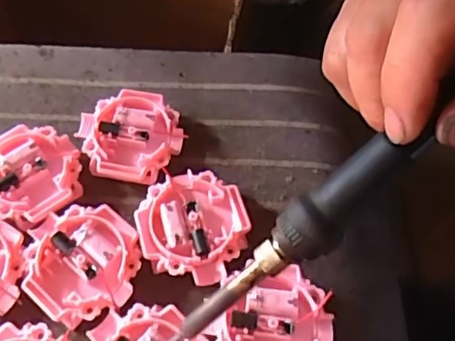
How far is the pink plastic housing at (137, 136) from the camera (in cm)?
30.2
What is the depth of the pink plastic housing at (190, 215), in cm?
27.3
